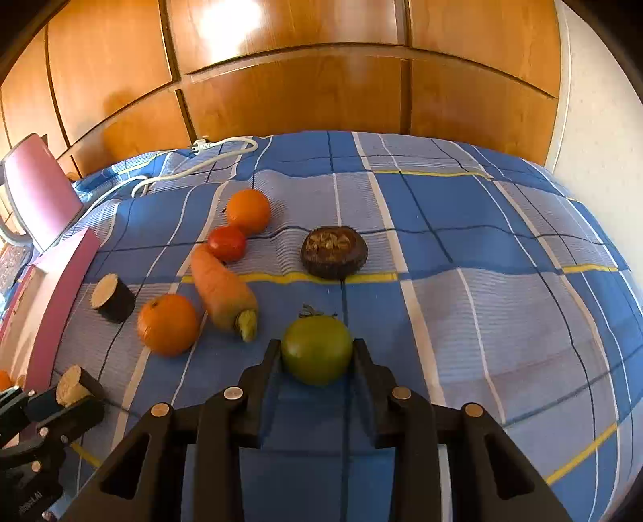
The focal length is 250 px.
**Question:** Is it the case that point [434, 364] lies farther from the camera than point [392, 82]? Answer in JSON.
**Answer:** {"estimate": false}

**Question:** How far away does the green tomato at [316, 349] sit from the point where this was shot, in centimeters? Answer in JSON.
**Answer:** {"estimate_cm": 10.5}

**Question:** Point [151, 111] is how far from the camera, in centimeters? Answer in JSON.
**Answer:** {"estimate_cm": 31.1}

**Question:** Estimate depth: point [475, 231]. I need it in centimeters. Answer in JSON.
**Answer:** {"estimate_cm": 17.8}

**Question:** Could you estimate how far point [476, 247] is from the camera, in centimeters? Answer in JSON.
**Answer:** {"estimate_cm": 16.5}

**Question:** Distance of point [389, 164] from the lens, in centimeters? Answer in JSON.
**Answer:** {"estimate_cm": 27.0}

